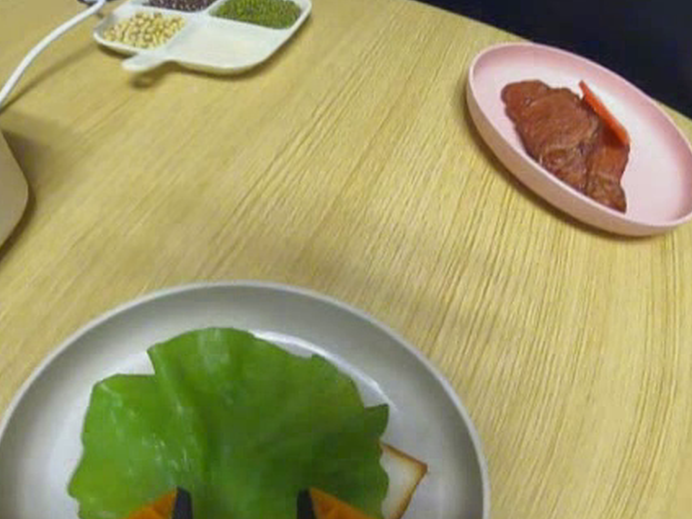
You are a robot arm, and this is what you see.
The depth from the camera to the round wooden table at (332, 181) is 32.6 centimetres.
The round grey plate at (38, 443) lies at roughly 18.6 centimetres from the camera.
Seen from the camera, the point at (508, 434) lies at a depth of 24.6 centimetres.
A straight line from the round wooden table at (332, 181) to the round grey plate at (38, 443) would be 23.3 centimetres long.
